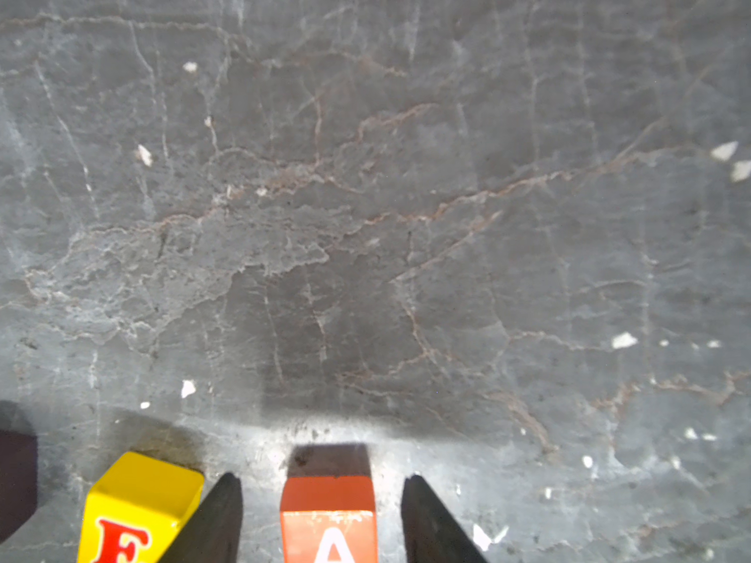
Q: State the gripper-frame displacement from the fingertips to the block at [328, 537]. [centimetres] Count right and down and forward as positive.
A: [+0.0, +1.2, -0.5]
